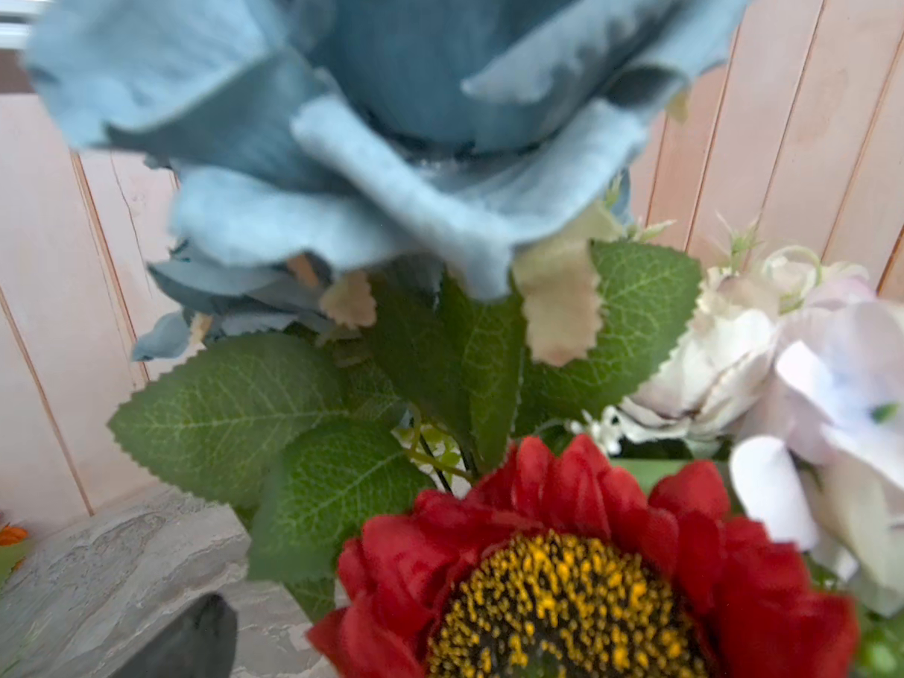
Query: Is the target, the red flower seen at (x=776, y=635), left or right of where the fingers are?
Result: It's right for the red flower seen at (x=776, y=635).
